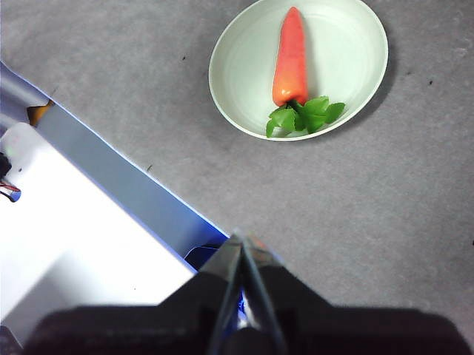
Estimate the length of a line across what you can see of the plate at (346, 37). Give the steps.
Physical span ≈ 19.6 cm
Edges: (209, 70), (384, 70)
Span in pixels = 384 − 209 = 175 px
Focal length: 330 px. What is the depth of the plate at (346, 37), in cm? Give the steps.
Depth = focal length × physical span / span in pixels = 330 × 19.6 / 175 = 37.0 cm
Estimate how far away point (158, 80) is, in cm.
45.2
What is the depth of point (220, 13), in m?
0.460
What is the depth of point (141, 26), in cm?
49.2
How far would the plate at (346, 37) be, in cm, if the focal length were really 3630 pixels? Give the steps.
Depth = focal length × physical span / span in pixels = 3630 × 19.6 / 175 = 406.6 cm
